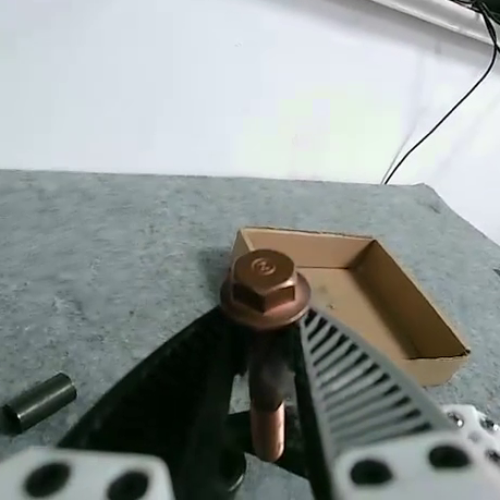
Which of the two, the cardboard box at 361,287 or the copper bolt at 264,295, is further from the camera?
the cardboard box
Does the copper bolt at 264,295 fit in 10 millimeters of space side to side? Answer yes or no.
no
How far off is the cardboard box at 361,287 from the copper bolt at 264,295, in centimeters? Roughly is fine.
38 centimeters
